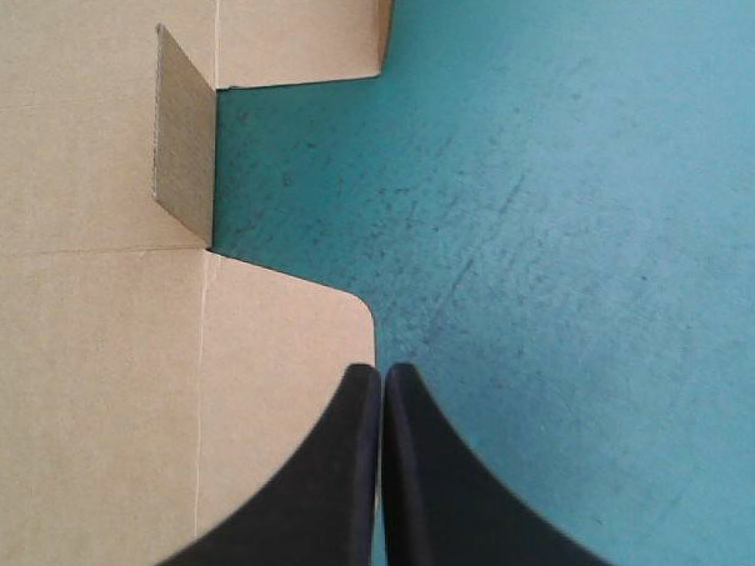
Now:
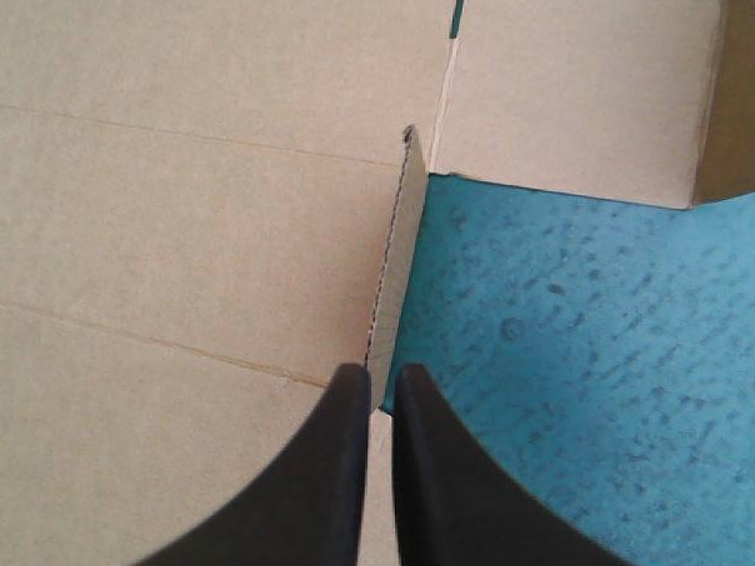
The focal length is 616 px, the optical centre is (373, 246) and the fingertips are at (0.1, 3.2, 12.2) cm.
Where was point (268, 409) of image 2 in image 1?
[134, 275]
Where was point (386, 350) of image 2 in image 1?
[201, 211]
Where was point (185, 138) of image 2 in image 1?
[41, 106]
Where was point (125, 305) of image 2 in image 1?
[17, 235]
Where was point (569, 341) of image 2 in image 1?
[325, 176]
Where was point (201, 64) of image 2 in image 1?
[44, 53]
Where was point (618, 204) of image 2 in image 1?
[337, 82]
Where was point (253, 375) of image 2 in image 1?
[119, 256]
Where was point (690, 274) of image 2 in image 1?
[387, 115]
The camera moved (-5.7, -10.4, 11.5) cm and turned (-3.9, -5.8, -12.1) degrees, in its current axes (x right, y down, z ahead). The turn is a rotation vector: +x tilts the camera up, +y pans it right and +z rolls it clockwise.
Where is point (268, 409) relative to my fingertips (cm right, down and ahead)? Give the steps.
Match in image 1: (134, 275)
Lens distortion: small
With the camera's turn undone = (134, 275) rotated by (3.9, 5.8, 12.1) degrees = (206, 190)
Shift in y = 190 − 409 = -219 px
Pixels from centre = 190 − 246 = -56 px
Depth = (focal length × move down − pixels from centre × move ahead) / shift = (616 × (-10.4) − (-56) × 11.5) / (-219) = (-6406.4 − (-644)) / (-219) = -5762.4 / (-219) = 26.3 cm
Right of the camera = (x − centre x) × depth / focal length = (268 − 373) × 26.3 / 616 = -4.5 cm
Down from the camera = (y − centre y) × depth / focal length = (409 − 246) × 26.3 / 616 = 7.0 cm
From the fingertips = (right, down, depth) − fingertips = (-4.5, 7.0, 26.3) − (0.1, 3.2, 12.2) = (-4.6, 3.8, 14.1) cm
Would the fingertips close on that exact spot? no
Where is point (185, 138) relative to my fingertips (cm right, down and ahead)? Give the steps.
Match in image 1: (41, 106)
Lens distortion: small
With the camera's turn undone = (41, 106) rotated by (3.9, 5.8, 12.1) degrees = (151, 10)
Shift in y = 10 − 138 = -128 px
Pixels from centre = 10 − 246 = -236 px
Depth = (focal length × move down − pixels from centre × move ahead) / shift = (616 × (-10.4) − (-236) × 11.5) / (-128) = (-6406.4 − (-2714)) / (-128) = -3692.4 / (-128) = 28.8 cm
Right of the camera = (x − centre x) × depth / focal length = (185 − 373) × 28.8 / 616 = -8.8 cm
Down from the camera = (y − centre y) × depth / focal length = (138 − 246) × 28.8 / 616 = -5.0 cm
From the fingertips = (right, down, depth) − fingertips = (-8.8, -5.0, 28.8) − (0.1, 3.2, 12.2) = (-8.9, -8.2, 16.6) cm
Would the fingertips close on that exact spot? no
